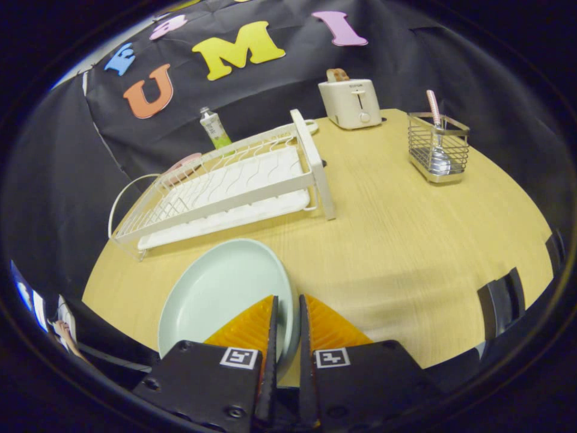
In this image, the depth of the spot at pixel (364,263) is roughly 19.0 cm.
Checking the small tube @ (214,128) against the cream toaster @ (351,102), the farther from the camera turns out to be the small tube.
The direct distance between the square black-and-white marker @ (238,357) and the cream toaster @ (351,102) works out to 57.2 cm.
